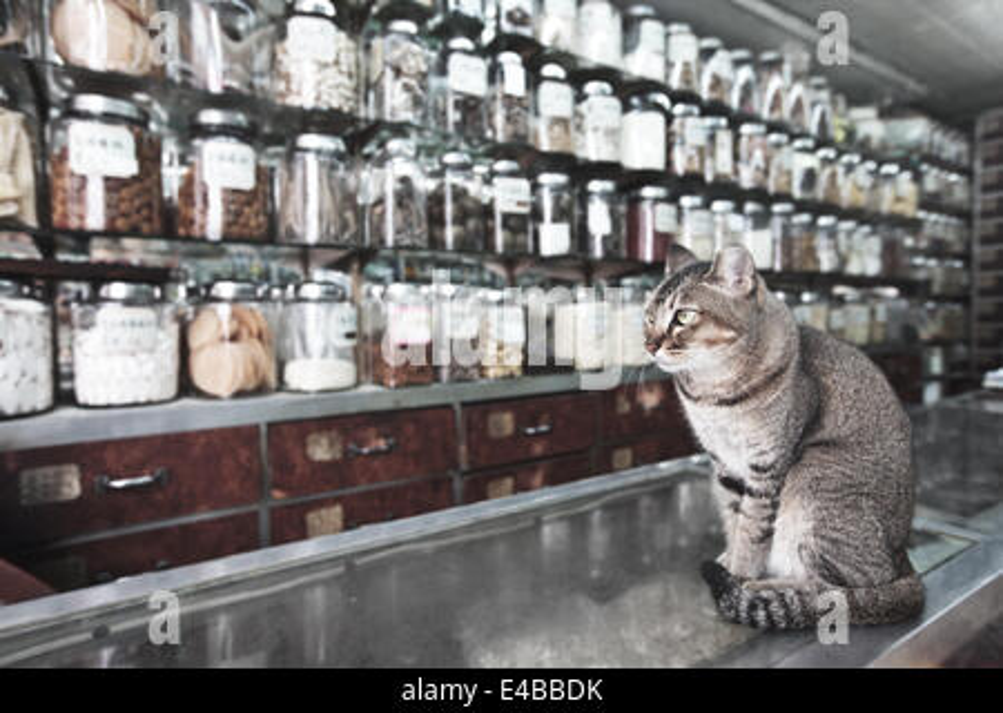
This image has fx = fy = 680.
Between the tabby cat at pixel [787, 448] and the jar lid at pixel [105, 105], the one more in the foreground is the tabby cat.
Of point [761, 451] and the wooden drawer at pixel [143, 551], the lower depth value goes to point [761, 451].
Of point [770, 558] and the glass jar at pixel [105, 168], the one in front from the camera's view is point [770, 558].
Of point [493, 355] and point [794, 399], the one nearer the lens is point [794, 399].
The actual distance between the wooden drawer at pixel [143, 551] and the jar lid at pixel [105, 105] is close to 75.6 centimetres.
